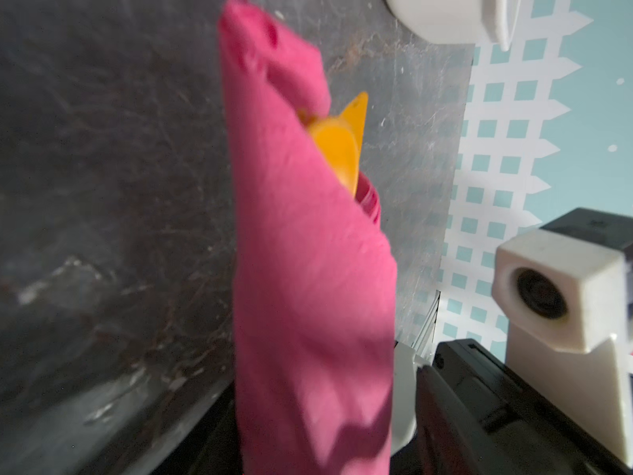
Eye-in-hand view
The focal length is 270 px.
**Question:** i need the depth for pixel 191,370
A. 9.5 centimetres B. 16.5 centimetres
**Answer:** A.

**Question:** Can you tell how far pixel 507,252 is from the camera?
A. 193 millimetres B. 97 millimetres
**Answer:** B.

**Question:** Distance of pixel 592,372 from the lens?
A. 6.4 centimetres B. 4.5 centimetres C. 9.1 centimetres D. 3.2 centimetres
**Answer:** C.

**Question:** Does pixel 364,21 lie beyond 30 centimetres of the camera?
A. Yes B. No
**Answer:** B.

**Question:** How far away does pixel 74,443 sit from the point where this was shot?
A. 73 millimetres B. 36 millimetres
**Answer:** A.

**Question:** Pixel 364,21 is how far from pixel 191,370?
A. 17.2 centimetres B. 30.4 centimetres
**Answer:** A.

